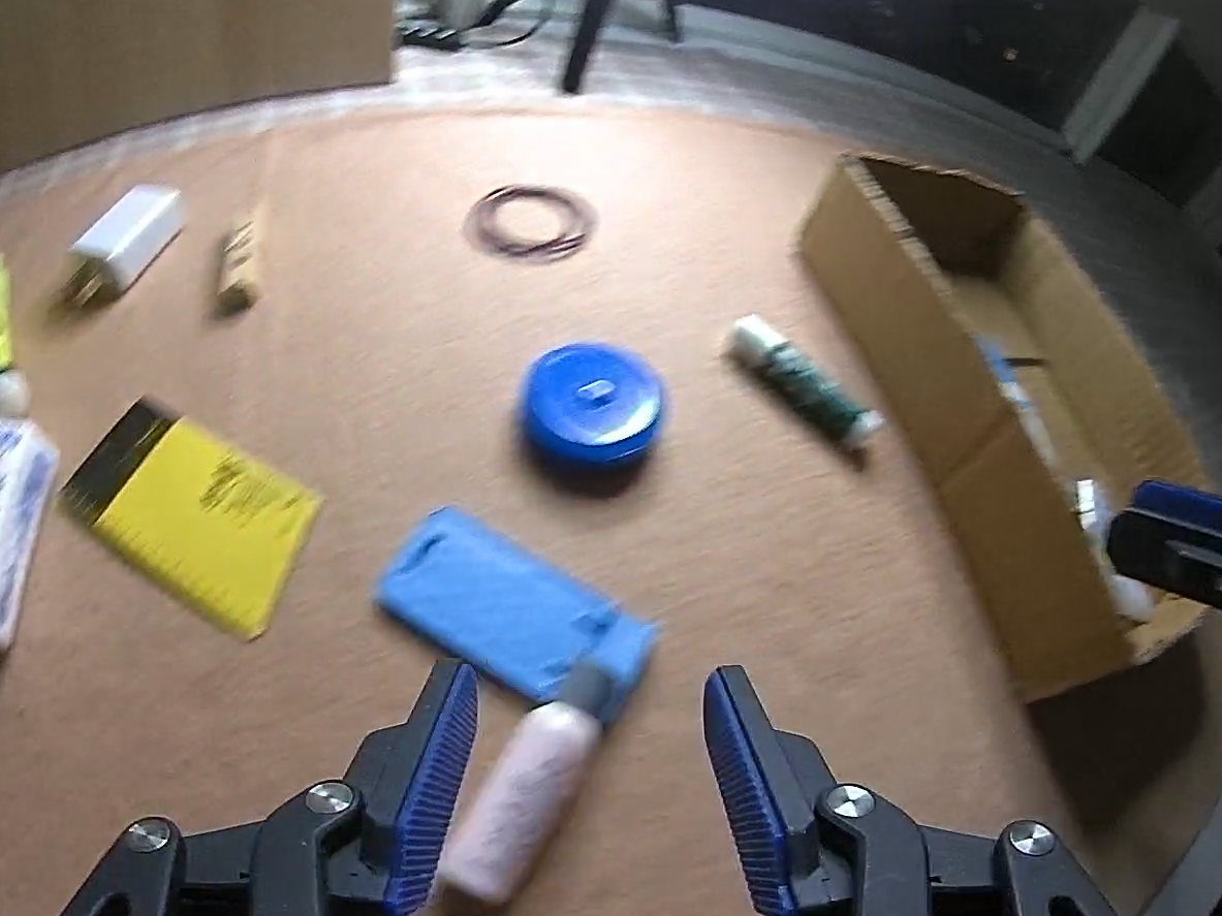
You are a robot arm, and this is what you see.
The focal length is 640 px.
Two claims: the white charger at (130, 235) is to the left of the blue round lid, or the white charger is to the right of the blue round lid, from the camera's view. Which direction appears in the true claim: right or left?
left

Turn the image a quarter turn counterclockwise. Which of the white charger or the blue round lid would then be further right?
the blue round lid

Trimming one side off the image so that the white charger stays in, which side goes, the right or left?
right

